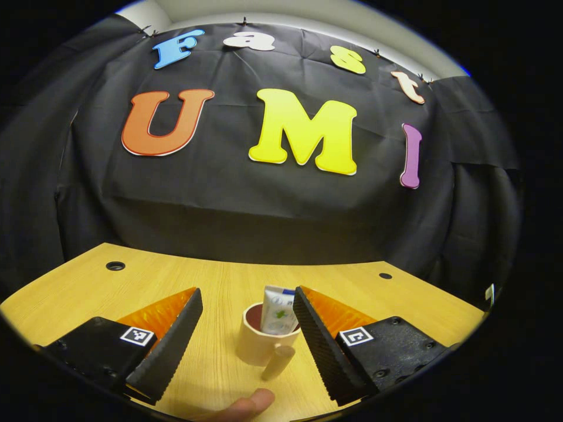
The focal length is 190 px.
<question>For the spot at (377, 297) and the spot at (324, 301), how much farther from the camera is the first, in meters? Digits only.</question>
<answer>0.283</answer>
<question>What's the depth to the spot at (107, 154), in meters? Digits only.</question>
<answer>0.368</answer>
<question>Please tell me whether the spot at (225, 346) or the spot at (115, 108) is farther from the camera.</question>
<answer>spot at (115, 108)</answer>
